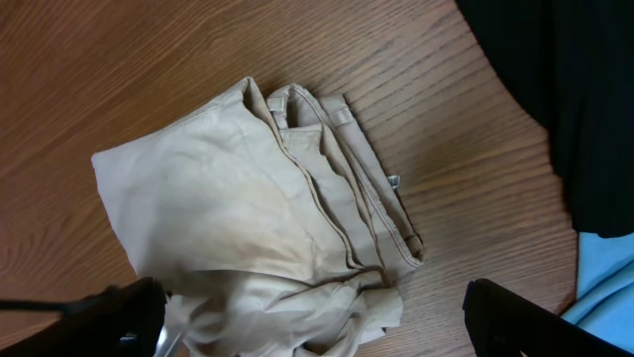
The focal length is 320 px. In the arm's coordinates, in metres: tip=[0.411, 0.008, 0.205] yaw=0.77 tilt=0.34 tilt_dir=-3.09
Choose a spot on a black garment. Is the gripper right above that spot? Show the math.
Black garment: pixel (558, 43)
Going straight down, the gripper lands at: (375, 170)
Gap right in the picture ≈ 0.124 m
Gap up in the picture ≈ 0.102 m
Picture right, in the arm's axes = (cos(yaw), sin(yaw)) = (cos(0.77), sin(0.77)) = (0.718, 0.696)
Picture up, in the arm's axes = (-sin(yaw), cos(yaw)) = (-0.696, 0.718)
Move = gap right × picture right + gap up × picture up = 0.124 × (0.718, 0.696) + 0.102 × (-0.696, 0.718) = (0.018, 0.160) m
New position = tip + move = (0.411, 0.008) + (0.018, 0.160) = (0.429, 0.168) m
Length of the move = √(0.018² + 0.160²) = 0.161 m
Lined up (within 0.02 m)? 0.161 ≥ 0.02, so no
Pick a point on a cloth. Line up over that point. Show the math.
Cloth: pixel (254, 266)
Going straight down, the gripper lands at: (375, 170)
Gap right in the picture ≈ -0.104 m
Gap up in the picture ≈ -0.089 m
Picture right, in the arm's axes = (cos(yaw), sin(yaw)) = (cos(0.77), sin(0.77)) = (0.718, 0.696)
Picture up, in the arm's axes = (-sin(yaw), cos(yaw)) = (-0.696, 0.718)
Move = gap right × picture right + gap up × picture up = -0.104 × (0.718, 0.696) + (-0.089) × (-0.696, 0.718) = (-0.013, -0.136) m
New position = tip + move = (0.411, 0.008) + (-0.013, -0.136) = (0.398, -0.128) m
Length of the move = √((-0.013)² + (-0.136)²) = 0.137 m
Already lined up (within 0.02 m)? 0.137 ≥ 0.02, so no
